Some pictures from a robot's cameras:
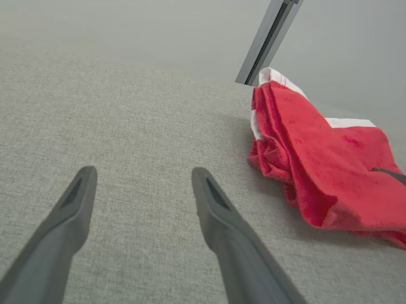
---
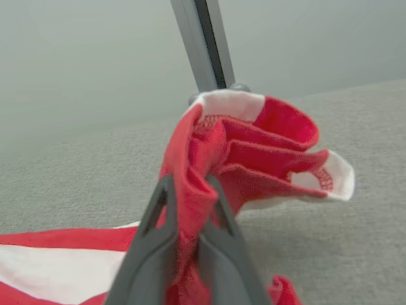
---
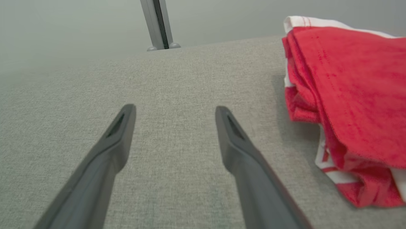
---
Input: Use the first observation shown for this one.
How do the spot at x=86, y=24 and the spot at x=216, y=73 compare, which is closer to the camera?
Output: the spot at x=86, y=24
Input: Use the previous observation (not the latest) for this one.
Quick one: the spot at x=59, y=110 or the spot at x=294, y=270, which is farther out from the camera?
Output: the spot at x=59, y=110
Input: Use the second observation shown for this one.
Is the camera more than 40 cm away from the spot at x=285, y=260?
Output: no
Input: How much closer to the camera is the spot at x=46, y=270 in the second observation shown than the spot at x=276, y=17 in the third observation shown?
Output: 43.2 cm
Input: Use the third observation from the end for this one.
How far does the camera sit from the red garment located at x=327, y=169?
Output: ~20.0 cm
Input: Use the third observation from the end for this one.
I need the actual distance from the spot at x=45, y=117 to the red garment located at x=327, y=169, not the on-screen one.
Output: ~22.9 cm
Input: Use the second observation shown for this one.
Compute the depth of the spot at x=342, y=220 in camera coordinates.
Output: ~19.0 cm
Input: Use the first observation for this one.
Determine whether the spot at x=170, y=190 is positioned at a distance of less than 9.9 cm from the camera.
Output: no
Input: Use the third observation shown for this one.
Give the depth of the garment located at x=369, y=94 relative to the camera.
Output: ~14.5 cm
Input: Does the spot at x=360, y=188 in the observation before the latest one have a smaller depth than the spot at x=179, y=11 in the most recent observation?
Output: yes
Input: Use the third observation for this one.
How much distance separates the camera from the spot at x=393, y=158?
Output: ~12.5 cm
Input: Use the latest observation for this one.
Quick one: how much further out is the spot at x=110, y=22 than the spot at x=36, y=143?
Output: ~38.4 cm
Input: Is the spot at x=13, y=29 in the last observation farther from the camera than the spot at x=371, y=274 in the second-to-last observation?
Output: yes
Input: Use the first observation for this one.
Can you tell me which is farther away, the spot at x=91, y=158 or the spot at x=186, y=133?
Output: the spot at x=186, y=133
